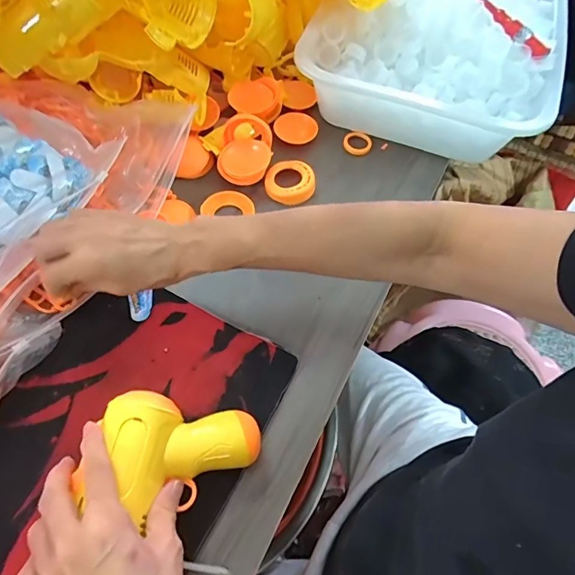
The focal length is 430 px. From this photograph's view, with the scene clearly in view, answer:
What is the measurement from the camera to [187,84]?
525 millimetres

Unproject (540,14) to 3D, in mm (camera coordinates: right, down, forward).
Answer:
(335, -361, 567)

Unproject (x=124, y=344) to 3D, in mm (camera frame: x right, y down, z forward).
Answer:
(-152, 53, 400)

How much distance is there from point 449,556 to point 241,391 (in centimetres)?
20.7

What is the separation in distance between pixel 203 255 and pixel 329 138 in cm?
27.8

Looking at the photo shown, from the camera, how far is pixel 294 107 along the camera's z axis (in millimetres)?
569

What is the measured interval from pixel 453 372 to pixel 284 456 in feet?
1.156

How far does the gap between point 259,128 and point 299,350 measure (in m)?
0.264

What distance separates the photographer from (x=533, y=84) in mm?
479

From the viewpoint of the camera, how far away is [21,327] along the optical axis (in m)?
0.386

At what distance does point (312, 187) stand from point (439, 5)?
264mm

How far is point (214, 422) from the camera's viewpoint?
13.38 inches

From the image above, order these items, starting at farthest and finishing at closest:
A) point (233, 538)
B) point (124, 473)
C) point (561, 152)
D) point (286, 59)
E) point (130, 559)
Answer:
point (561, 152) > point (286, 59) > point (233, 538) > point (124, 473) > point (130, 559)

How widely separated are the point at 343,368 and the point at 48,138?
36.9 cm

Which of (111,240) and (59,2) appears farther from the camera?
(59,2)

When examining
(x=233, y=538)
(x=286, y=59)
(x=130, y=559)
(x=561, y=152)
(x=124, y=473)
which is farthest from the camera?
(x=561, y=152)

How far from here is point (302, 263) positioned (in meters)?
0.353

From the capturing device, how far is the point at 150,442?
306 mm

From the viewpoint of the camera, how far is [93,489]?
266 millimetres

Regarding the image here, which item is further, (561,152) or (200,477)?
(561,152)

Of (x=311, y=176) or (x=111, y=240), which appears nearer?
(x=111, y=240)

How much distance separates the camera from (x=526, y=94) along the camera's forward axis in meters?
0.482

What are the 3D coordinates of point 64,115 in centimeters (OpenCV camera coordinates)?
(-25.1, -19.3, 48.1)
